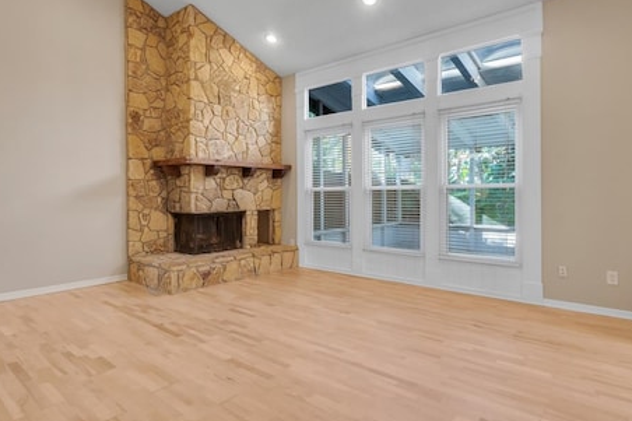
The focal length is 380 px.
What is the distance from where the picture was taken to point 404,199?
4.97m

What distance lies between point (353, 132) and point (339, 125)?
0.26 meters

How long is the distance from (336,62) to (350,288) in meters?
3.12

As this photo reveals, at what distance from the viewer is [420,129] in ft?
15.7

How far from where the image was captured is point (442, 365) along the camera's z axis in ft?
8.49

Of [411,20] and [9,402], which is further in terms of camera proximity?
[411,20]

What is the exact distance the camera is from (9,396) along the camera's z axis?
2016 mm

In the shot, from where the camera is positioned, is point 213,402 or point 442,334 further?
point 442,334

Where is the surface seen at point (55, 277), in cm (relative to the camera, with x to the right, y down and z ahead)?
(-300, 77, 419)

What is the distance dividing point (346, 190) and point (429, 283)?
1.69 meters

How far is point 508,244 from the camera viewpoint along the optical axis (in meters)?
4.23

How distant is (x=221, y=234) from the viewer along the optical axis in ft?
17.8

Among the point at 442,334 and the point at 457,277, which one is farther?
the point at 457,277

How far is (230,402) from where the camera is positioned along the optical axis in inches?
80.6

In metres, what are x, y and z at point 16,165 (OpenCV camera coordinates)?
(-3.24, -0.48, 3.88)

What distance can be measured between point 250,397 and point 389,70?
14.1ft

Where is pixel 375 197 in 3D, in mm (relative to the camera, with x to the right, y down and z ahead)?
(776, -172, 5245)

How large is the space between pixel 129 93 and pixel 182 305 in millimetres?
2901

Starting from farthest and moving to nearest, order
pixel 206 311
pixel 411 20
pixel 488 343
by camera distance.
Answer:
pixel 411 20, pixel 206 311, pixel 488 343

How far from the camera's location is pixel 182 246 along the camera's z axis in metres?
5.10

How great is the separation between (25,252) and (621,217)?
5.86 metres

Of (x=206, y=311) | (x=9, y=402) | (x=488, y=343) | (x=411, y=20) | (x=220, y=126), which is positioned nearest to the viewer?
(x=9, y=402)

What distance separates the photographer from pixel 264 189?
6005mm
